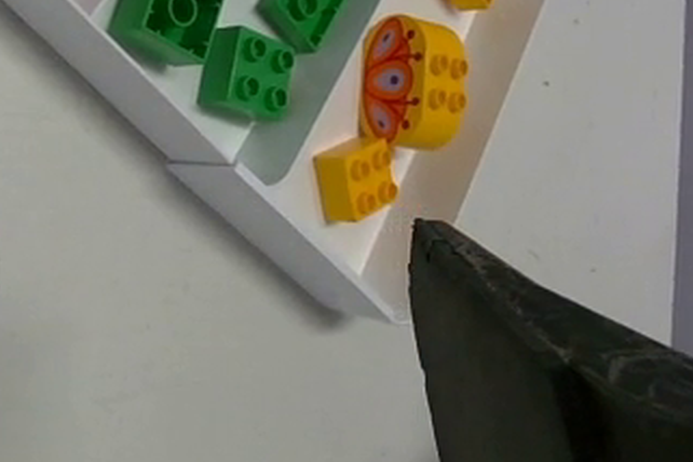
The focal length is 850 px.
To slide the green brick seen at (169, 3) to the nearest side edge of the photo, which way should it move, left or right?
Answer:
left
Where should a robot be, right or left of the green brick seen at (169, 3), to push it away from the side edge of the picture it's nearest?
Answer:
left
